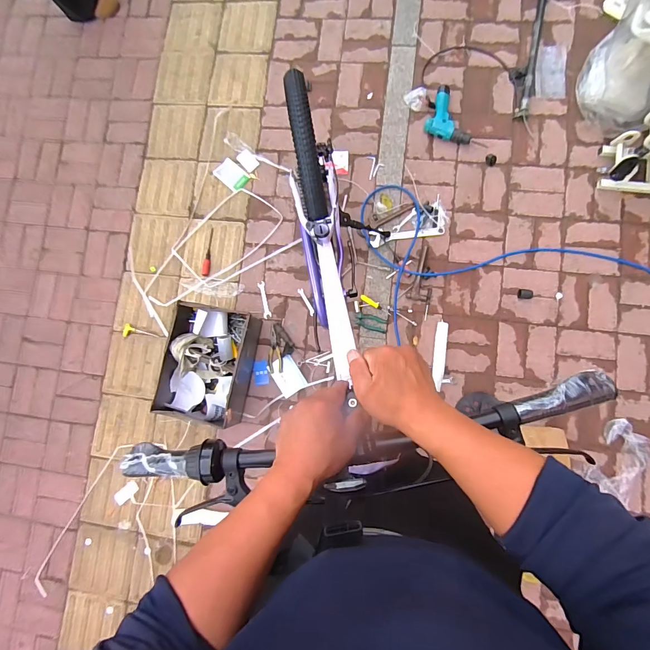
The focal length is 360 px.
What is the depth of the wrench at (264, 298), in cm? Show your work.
Edge pixels: (260, 281), (268, 319)
True size parallel to the image plane ≈ 15.2 cm
Apparent size = √((268 - 260)² + (319 - 281)²) = 39 px
Depth = focal length × true size / apparent size = 360 × 15.2 / 39 = 140.3 cm
